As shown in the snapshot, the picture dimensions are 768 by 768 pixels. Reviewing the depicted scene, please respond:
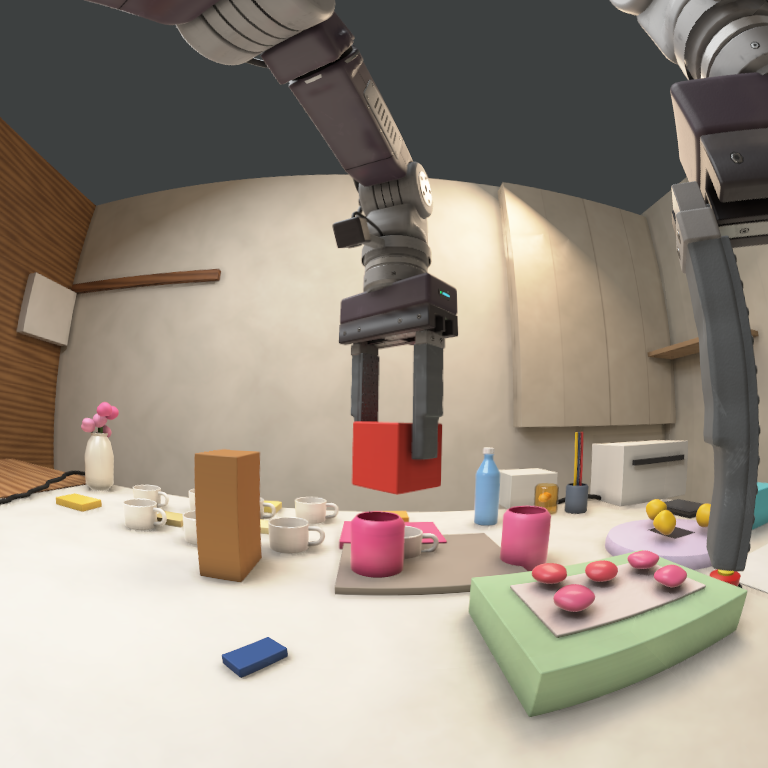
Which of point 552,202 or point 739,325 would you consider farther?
point 552,202

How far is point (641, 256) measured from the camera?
2097 mm

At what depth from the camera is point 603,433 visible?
2054 millimetres

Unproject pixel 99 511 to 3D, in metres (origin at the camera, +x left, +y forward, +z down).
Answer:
(0.779, 0.746, 0.349)

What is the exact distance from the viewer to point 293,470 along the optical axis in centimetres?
195.3

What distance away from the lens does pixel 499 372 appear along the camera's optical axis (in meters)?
2.07

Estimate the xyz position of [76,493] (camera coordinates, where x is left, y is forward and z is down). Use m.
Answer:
(1.003, 0.857, 0.357)

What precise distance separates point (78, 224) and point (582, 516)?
354.7 centimetres

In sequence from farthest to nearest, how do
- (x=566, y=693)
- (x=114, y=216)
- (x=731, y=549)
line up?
(x=114, y=216), (x=566, y=693), (x=731, y=549)

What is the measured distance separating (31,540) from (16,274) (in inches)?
85.88

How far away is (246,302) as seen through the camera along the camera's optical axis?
2052mm

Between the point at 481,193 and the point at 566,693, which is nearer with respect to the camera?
the point at 566,693

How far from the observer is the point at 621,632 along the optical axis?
0.844ft

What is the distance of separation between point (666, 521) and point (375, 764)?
0.68 meters

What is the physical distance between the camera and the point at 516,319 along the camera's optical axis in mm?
2013

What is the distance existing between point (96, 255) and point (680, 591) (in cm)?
333.1

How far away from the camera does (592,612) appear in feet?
1.00

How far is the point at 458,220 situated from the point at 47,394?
3.12 meters

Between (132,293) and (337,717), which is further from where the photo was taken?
(132,293)

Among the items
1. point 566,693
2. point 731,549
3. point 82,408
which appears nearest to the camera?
point 731,549

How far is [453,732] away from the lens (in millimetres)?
213

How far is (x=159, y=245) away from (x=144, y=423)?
1215mm

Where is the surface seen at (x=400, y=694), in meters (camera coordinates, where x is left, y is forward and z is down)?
(-0.017, 0.274, 0.312)
